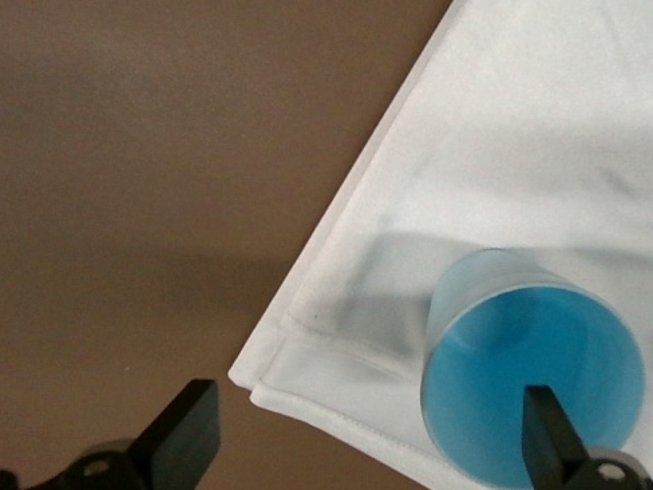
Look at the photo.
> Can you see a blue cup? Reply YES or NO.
YES
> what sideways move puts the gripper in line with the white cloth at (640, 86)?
0.118 metres to the right
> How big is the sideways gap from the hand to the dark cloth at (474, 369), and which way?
Not visible
